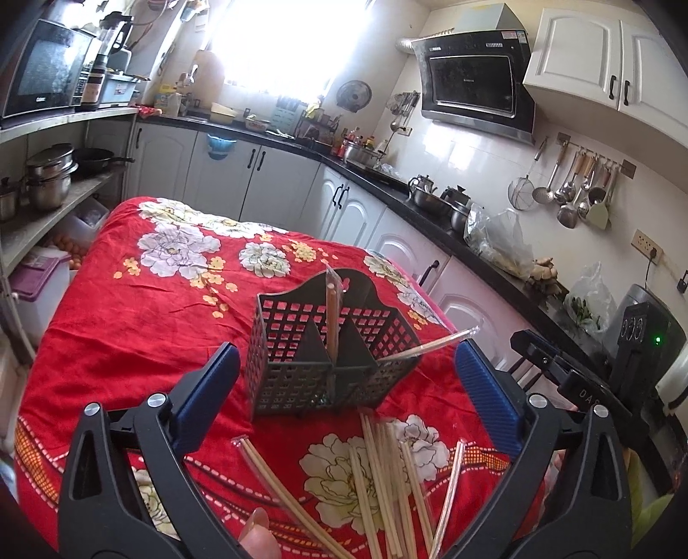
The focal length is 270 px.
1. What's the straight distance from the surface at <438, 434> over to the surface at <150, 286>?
48.1 centimetres
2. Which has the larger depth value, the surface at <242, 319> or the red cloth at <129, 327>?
the surface at <242, 319>
